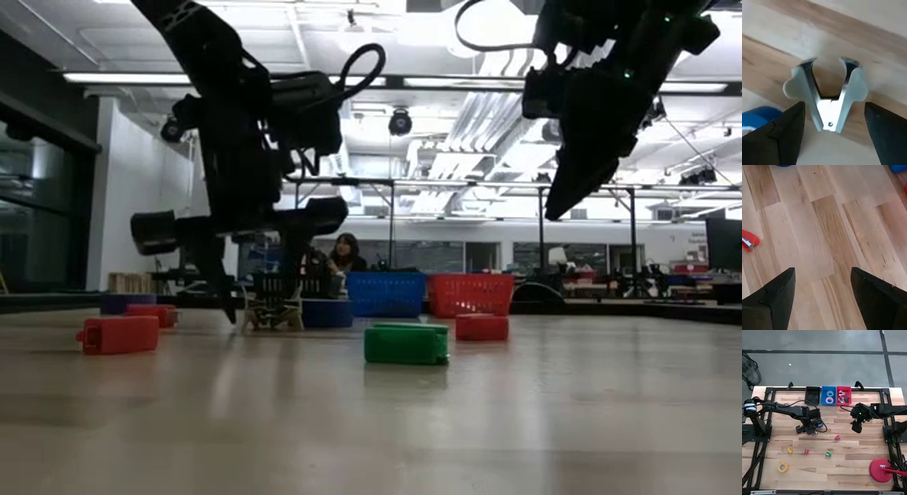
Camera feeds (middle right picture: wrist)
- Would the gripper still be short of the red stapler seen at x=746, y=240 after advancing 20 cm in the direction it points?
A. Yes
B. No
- B
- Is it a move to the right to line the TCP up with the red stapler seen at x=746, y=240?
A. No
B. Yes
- A
